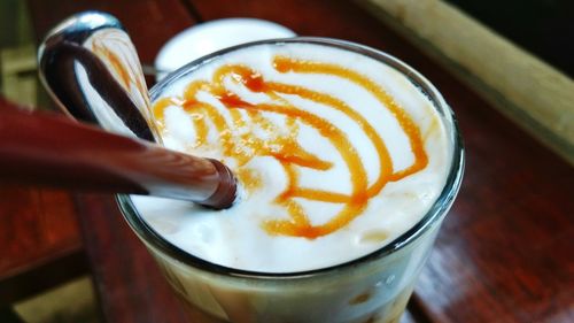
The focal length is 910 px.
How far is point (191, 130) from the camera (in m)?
0.24
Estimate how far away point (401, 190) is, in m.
0.22
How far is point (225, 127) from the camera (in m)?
0.25
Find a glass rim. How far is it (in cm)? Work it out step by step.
Pixel: (367, 258)
Endpoints: (126, 220), (457, 130)
Apparent size = √((457 − 126)² + (220 − 130)²) = 343 px
True size ≈ 8.1 cm
Depth = focal length × true size / apparent size = 910 × 8.1 / 343 = 21.5 cm
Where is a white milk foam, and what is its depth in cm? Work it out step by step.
Pixel: (261, 207)
Endpoints: (144, 216), (442, 124)
Apparent size = √((442 − 144)² + (216 − 124)²) = 312 px
True size ≈ 7.5 cm
Depth = focal length × true size / apparent size = 910 × 7.5 / 312 = 21.9 cm
